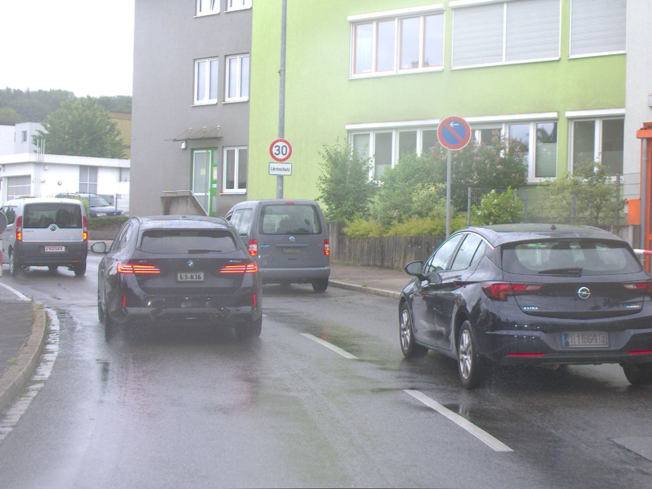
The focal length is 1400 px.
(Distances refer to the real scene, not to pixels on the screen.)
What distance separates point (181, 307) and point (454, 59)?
965 inches

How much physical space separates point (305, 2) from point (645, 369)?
3313cm

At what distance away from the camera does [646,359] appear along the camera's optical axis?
11.4 meters

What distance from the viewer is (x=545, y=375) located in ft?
37.1

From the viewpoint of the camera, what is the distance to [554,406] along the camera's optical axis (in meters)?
11.3

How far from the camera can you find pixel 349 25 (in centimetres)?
4199

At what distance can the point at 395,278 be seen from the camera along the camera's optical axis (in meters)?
29.3

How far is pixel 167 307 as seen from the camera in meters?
15.7

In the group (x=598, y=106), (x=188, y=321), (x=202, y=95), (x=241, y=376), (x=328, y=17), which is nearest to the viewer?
(x=241, y=376)

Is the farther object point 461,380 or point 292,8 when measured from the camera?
point 292,8

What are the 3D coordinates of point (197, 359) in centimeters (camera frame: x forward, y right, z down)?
(1573, -144, 128)

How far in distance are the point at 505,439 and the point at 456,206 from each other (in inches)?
961

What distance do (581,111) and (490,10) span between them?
4339 mm

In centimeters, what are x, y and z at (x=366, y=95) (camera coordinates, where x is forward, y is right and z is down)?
(4140, 121, -439)

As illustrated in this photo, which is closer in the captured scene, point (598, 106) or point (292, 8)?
point (598, 106)

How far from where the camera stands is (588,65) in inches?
1403

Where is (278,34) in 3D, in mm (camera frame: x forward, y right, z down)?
(44269, -1504, -6633)

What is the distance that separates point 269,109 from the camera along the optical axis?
44499 millimetres

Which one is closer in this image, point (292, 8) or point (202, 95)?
point (292, 8)

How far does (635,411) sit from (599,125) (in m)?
25.8

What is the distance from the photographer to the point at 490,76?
37.9m

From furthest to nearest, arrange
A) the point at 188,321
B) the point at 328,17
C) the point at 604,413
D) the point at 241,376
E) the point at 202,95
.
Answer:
the point at 202,95 → the point at 328,17 → the point at 188,321 → the point at 241,376 → the point at 604,413

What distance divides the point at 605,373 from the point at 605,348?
0.67 feet
